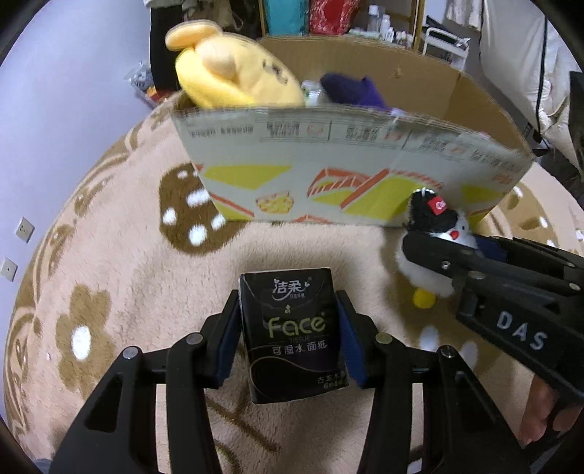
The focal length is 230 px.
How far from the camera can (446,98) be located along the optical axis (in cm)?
17.1

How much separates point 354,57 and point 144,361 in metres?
0.270

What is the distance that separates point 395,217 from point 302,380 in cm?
13.5

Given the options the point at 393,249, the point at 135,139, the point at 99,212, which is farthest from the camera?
the point at 135,139

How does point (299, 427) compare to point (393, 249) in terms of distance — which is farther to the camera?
point (393, 249)

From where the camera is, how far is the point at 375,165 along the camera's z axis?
11.6 cm

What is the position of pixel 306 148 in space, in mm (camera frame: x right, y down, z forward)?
(9, -46, 110)

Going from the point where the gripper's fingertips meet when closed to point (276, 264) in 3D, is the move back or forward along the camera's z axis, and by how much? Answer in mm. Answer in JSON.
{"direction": "forward", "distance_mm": 39}

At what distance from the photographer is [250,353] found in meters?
0.088

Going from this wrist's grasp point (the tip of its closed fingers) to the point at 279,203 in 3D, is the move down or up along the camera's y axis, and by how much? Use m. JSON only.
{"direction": "up", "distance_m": 0.059}

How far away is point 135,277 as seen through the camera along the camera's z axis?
0.163 m

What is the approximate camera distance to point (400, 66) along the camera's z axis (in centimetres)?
15.7

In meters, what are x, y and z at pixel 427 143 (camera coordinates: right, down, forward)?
(0.072, -0.049, 0.093)

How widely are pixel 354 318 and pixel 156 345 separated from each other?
147mm

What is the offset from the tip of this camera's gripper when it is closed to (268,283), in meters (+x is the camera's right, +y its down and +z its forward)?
(-0.009, -0.014, -0.029)

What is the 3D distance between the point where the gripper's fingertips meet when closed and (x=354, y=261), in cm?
6.5

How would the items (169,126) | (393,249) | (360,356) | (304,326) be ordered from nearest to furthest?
(360,356) < (304,326) < (393,249) < (169,126)

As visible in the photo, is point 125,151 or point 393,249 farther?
point 125,151

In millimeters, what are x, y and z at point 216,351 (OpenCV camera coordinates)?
(-26, 42, 72)

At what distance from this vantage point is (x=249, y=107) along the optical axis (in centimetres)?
8.8

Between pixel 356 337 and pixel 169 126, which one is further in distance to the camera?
pixel 169 126

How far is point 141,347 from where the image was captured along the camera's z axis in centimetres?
13.5

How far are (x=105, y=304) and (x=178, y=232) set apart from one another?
103mm

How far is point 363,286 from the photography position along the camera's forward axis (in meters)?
0.157

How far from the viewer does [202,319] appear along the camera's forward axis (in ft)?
0.490

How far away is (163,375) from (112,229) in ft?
0.656

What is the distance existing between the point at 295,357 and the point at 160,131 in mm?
324
